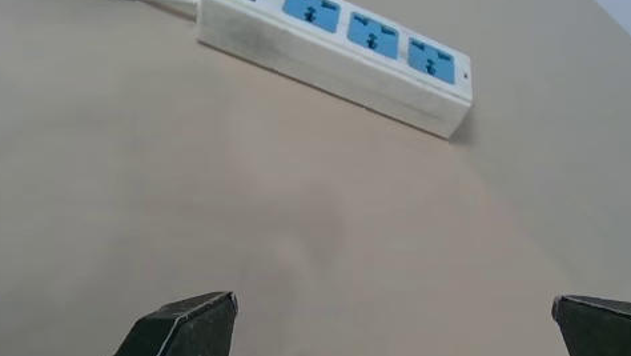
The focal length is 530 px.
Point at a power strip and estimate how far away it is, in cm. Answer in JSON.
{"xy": [261, 15], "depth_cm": 29.5}
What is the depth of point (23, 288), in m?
0.200
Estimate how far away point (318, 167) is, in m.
0.302
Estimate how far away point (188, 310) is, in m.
0.084
